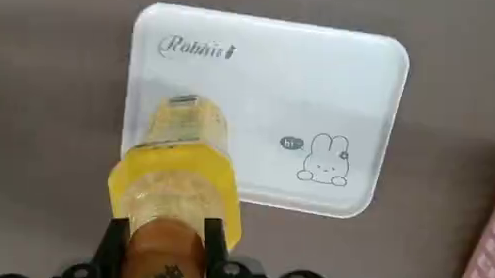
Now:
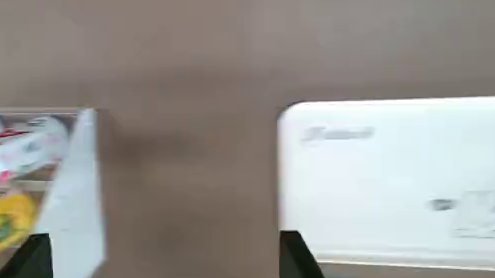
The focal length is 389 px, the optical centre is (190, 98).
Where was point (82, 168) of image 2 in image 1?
out of view
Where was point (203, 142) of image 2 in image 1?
[49, 33]
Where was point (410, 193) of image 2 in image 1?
[263, 126]
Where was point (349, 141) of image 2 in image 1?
[209, 58]
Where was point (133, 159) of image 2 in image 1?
out of view
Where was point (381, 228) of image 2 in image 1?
hidden
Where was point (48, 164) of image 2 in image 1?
out of view
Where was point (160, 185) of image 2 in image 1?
out of view
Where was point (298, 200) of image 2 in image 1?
[145, 116]
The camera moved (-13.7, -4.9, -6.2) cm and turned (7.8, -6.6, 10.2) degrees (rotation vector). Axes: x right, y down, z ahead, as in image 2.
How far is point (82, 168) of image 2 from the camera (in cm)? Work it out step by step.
Same point in image 1: out of view, so can't triangulate
Depth by eye ≈ 53.1 cm
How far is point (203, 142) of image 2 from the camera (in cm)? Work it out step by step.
Same point in image 1: (49, 33)
Lens distortion: small
Without the rotation = (49, 33) rotated by (-7.8, 6.6, -10.2) degrees = (95, 109)
Parallax in x = 95 - 203 = -108 px
Pixels from centre = 95 - 190 = -95 px
Depth = (focal length · move right - pixels from centre · move ahead) / parallax = (389 · (-13.7) - (-95) · (-6.2)) / (-108) = (-5329.3 - 589) / (-108) = -5918.3 / (-108) = 54.8 cm
